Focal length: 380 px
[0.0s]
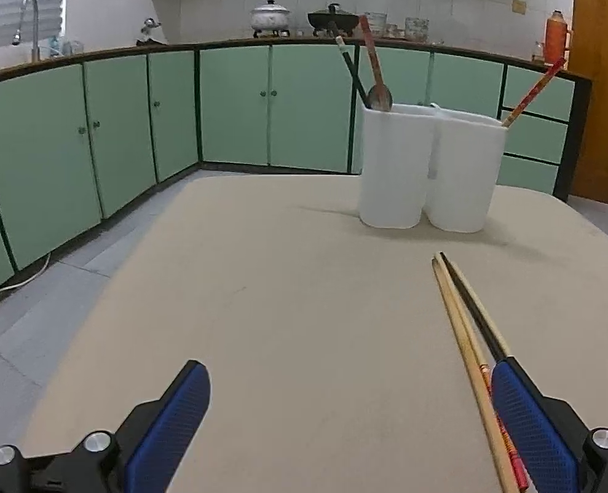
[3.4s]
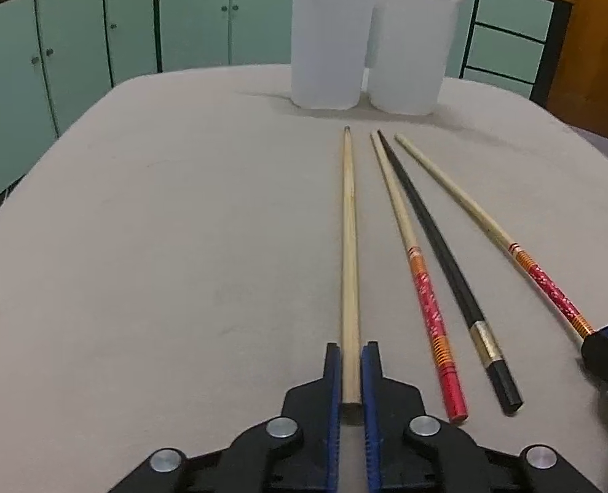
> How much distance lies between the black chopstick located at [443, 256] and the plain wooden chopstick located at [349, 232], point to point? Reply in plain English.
I'd say 4.9 centimetres.
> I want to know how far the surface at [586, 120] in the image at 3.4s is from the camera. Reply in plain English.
Maybe 192.1 centimetres.
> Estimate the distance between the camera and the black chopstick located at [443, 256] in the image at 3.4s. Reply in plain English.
About 17.8 centimetres.
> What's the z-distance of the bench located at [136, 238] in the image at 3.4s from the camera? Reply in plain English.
The bench located at [136, 238] in the image at 3.4s sits about 18.9 centimetres away.
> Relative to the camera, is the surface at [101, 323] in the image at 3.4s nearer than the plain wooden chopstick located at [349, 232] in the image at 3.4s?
Yes
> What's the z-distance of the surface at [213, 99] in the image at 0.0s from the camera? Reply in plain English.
Looks like 204.4 centimetres.
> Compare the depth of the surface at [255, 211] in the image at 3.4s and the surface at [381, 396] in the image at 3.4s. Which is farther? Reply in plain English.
I think the surface at [255, 211] in the image at 3.4s.
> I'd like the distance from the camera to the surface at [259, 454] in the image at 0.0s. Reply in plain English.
Approximately 16.7 centimetres.
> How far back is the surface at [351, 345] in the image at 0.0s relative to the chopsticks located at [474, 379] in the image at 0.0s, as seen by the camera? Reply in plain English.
Around 3.7 centimetres, I think.
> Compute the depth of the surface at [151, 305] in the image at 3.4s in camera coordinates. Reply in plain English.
15.6 centimetres or so.
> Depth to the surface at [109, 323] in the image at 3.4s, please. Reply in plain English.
14.7 centimetres or so.
